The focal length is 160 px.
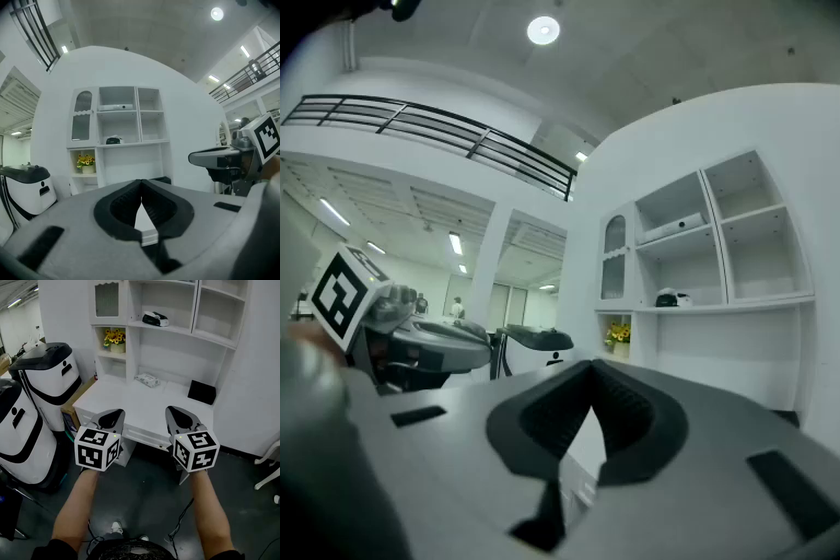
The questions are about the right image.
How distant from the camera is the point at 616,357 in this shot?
805 mm

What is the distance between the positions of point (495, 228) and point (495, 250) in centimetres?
24.1

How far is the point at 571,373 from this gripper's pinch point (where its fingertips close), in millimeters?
18

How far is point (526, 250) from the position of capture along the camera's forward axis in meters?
3.47

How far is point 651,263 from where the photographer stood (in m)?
0.84

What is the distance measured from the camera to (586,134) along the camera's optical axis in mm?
2869

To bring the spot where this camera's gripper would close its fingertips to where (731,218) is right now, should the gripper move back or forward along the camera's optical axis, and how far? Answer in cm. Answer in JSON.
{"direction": "forward", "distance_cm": 27.5}

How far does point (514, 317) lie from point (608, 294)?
6.18 m

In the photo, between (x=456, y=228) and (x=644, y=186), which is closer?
(x=644, y=186)

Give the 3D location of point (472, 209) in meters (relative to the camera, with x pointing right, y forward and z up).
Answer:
(-1.421, 2.460, 1.111)

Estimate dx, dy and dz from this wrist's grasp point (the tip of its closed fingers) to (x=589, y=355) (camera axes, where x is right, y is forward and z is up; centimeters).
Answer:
(22.0, 116.2, -57.3)

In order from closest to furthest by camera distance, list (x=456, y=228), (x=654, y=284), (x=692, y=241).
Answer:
1. (x=692, y=241)
2. (x=654, y=284)
3. (x=456, y=228)

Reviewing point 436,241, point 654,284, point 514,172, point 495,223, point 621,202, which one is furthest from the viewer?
point 436,241

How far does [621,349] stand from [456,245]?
3.52m

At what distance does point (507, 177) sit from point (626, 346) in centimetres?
225.3

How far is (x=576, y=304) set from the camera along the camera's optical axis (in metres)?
1.62

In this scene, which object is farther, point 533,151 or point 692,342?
point 533,151

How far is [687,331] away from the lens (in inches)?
25.80

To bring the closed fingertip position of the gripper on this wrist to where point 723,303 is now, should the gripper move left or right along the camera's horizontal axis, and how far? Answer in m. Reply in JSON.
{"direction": "right", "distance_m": 0.520}

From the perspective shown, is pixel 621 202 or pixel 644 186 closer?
pixel 644 186

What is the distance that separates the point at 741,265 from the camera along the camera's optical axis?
0.47 meters

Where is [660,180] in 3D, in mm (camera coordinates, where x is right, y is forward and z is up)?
(709, 962, 739)

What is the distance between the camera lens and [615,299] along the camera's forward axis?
82.4cm

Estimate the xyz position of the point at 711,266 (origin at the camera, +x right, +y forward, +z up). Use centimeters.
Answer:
(73.1, 60.2, 6.8)

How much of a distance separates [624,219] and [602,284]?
416 mm

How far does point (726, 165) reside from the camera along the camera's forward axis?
403mm

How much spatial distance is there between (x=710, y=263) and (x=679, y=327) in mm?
370
